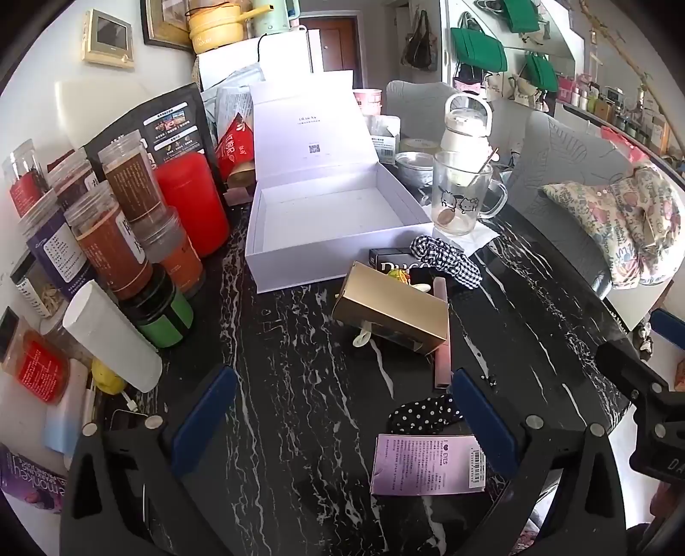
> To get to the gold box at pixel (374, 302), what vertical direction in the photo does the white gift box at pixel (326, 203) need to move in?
Down.
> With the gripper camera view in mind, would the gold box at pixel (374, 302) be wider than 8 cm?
No.
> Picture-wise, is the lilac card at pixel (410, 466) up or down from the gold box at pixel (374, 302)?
Down.
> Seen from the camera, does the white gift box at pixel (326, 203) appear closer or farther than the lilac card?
Farther.
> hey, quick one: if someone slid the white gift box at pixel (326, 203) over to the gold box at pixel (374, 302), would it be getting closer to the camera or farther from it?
Closer.
